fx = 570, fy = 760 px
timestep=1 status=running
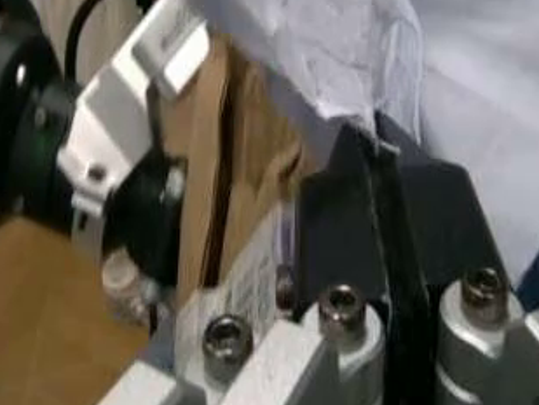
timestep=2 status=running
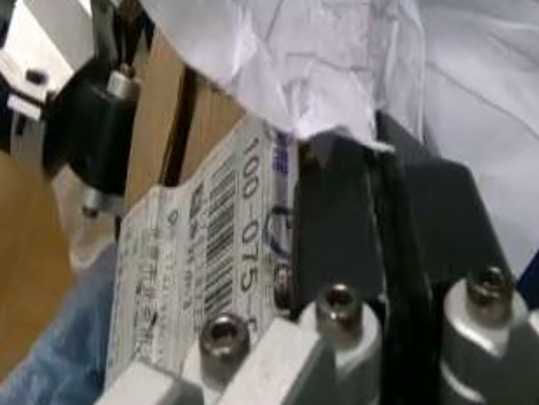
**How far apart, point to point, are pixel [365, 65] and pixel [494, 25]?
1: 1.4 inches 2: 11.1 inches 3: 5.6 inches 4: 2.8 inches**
1

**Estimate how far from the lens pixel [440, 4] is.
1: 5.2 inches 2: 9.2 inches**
1

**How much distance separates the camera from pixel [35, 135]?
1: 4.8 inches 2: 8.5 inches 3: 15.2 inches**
2

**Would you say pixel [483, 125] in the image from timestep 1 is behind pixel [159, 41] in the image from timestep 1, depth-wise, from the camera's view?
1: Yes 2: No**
2

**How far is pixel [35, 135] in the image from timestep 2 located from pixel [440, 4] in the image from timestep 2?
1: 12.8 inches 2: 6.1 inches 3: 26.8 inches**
2

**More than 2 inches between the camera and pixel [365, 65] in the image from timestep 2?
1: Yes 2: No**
1

